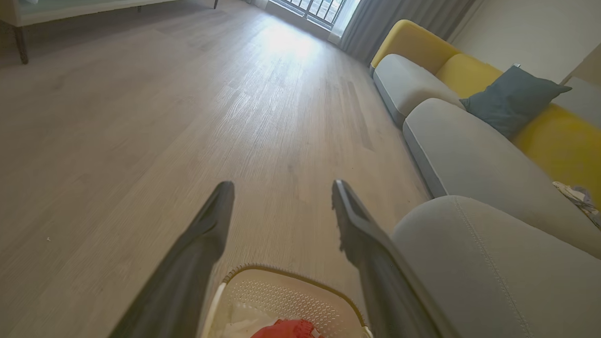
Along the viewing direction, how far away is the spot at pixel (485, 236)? I'd say 54.1 centimetres.
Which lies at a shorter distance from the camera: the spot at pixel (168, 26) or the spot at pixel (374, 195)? The spot at pixel (374, 195) is closer to the camera.
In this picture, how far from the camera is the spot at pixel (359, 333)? Roughly 48.5 centimetres.
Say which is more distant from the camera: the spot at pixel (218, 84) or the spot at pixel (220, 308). The spot at pixel (218, 84) is the more distant one.
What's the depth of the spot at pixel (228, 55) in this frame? Depth: 155.4 centimetres.
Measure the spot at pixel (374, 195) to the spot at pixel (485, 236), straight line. Straight line: 57.5 centimetres.
